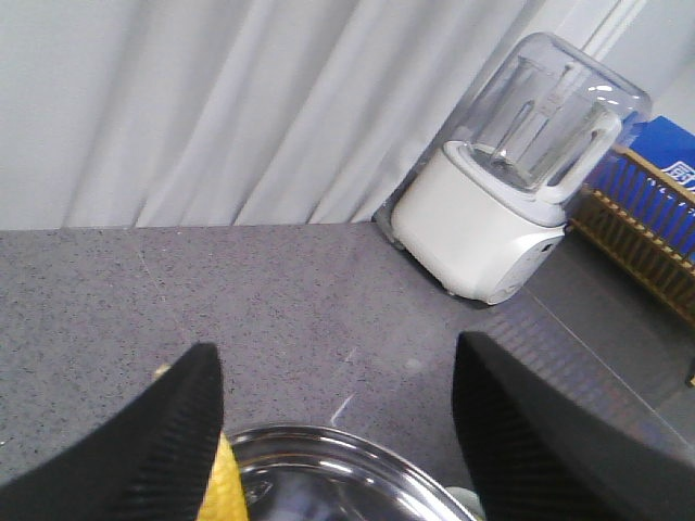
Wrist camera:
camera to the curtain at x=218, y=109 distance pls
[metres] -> It's about 0.526m away.
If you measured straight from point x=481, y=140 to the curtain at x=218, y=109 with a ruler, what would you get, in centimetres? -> About 41.0cm, straight-line.
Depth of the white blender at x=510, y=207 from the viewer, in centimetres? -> Somewhere near 70.3cm.
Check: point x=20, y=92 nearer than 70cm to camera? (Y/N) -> Y
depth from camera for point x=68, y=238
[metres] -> 0.503m from the camera.
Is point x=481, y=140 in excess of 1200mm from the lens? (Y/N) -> N
